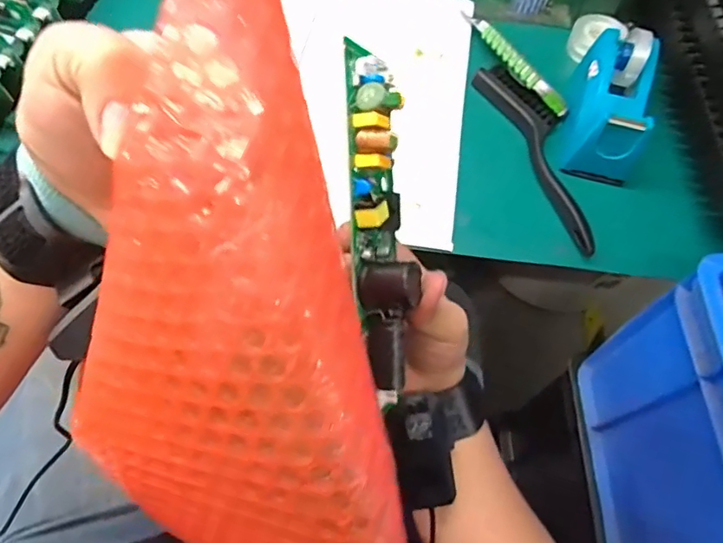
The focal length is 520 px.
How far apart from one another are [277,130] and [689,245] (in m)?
0.47

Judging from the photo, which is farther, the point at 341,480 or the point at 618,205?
the point at 618,205

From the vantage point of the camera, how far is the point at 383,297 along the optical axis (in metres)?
0.26

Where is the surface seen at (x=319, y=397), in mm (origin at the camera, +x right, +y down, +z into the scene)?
(-12, 37, 153)

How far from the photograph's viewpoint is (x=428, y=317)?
27.3cm

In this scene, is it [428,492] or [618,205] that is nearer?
[428,492]

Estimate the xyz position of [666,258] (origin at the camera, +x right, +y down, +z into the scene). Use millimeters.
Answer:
(281, -12, 484)

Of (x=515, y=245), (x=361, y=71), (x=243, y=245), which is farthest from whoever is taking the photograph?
(x=515, y=245)

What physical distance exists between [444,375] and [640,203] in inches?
12.72

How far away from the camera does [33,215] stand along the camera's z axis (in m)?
0.22

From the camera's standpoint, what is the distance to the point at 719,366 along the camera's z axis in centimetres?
35.6

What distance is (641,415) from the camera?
45.9 centimetres

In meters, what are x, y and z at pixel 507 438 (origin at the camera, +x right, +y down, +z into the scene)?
(0.222, 0.254, 0.799)

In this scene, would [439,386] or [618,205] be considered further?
[618,205]

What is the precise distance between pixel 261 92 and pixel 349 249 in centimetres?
12.7

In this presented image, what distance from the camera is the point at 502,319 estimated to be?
110.9cm

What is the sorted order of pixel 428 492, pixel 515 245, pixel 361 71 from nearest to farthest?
1. pixel 361 71
2. pixel 428 492
3. pixel 515 245

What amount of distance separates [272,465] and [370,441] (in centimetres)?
3.1

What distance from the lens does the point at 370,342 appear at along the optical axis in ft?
0.88

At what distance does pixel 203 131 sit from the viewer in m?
0.14

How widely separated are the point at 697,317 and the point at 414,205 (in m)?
0.23

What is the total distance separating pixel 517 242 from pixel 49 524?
0.49m

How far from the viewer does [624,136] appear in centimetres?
45.3
